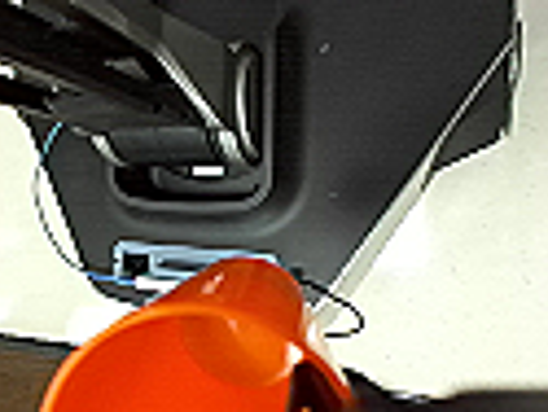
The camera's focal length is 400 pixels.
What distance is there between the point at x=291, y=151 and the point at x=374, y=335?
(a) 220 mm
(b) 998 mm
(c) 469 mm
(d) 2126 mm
c
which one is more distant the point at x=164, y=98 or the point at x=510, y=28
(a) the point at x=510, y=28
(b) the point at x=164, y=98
a
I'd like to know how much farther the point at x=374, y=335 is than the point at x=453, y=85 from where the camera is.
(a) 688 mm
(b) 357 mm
b
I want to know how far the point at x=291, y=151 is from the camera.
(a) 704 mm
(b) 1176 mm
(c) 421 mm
c
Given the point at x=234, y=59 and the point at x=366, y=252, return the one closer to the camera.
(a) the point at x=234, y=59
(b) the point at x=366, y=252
a
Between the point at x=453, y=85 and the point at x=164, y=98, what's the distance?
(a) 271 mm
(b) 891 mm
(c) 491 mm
a
